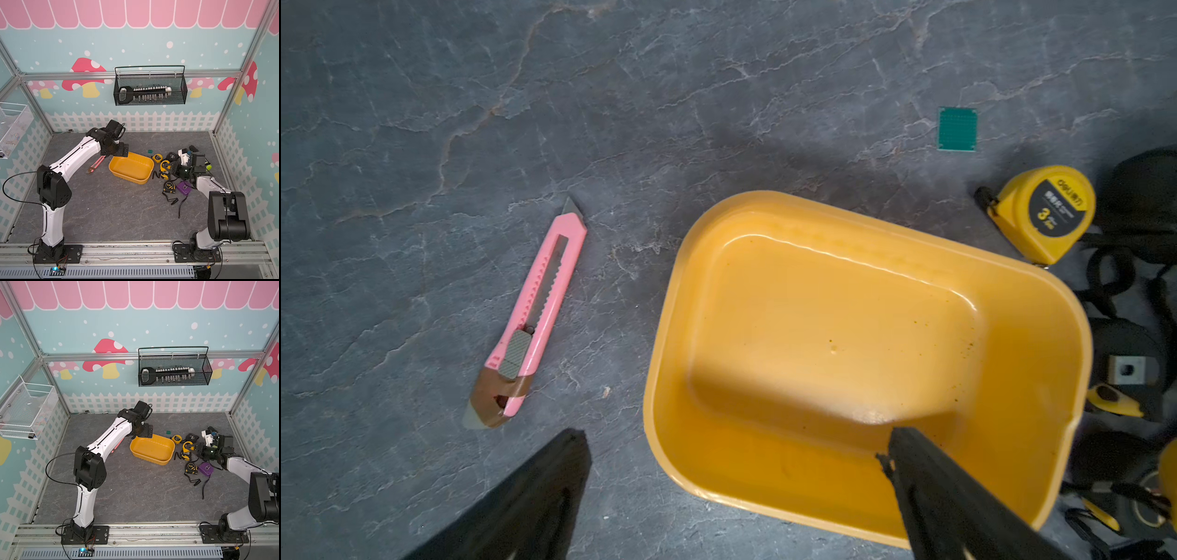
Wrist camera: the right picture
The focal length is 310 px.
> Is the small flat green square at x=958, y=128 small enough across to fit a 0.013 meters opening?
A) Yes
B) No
B
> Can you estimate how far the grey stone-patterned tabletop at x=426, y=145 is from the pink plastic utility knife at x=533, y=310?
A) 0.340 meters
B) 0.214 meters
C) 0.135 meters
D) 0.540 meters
C
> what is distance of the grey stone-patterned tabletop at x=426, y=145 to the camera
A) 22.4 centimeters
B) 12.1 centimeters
A
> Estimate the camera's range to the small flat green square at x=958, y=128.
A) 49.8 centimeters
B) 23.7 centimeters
B
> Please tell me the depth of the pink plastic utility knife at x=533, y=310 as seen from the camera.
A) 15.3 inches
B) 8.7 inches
B
